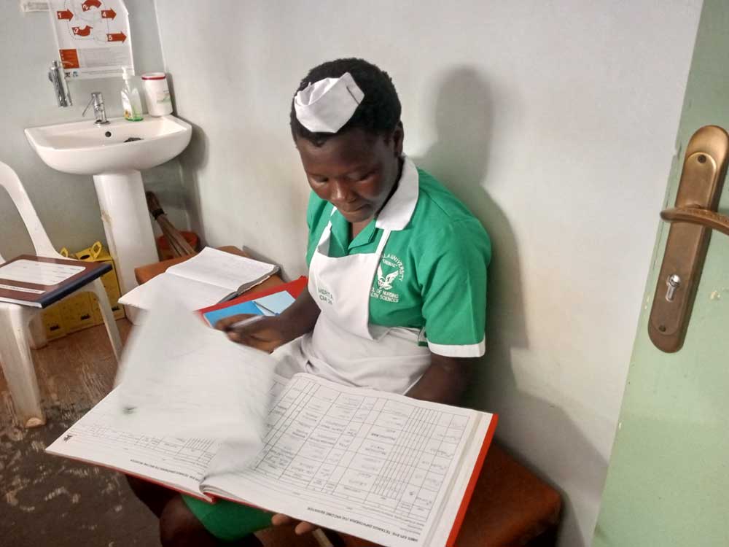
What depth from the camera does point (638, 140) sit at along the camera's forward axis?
72 centimetres

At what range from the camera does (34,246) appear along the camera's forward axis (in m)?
2.12

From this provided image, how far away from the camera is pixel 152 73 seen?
228 cm

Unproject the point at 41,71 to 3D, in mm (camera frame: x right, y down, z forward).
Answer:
(-1237, -774, 2105)

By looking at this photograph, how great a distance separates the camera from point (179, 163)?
2.47 metres

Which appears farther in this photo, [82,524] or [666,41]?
[82,524]

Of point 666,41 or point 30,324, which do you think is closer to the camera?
point 666,41

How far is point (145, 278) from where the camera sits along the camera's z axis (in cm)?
179

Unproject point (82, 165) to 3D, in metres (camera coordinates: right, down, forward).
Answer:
(-0.97, -0.37, 1.90)

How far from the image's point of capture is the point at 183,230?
262cm

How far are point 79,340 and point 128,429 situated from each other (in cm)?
154

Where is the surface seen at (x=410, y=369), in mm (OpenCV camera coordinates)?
(85, 180, 1032)

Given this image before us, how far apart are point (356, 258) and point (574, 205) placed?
385mm

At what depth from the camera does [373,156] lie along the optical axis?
0.87 metres

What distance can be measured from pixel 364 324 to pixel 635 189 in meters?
0.51

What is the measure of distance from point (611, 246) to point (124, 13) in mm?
2136

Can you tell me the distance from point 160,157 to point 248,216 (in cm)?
43

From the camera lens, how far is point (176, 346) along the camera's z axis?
0.82 meters

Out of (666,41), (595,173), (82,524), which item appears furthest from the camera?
(82,524)

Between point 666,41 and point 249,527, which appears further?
point 249,527

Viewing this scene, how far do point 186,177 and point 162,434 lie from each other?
1.80 meters

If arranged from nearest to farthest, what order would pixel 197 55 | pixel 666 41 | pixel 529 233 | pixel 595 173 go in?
pixel 666 41 < pixel 595 173 < pixel 529 233 < pixel 197 55

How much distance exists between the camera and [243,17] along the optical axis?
1.55m
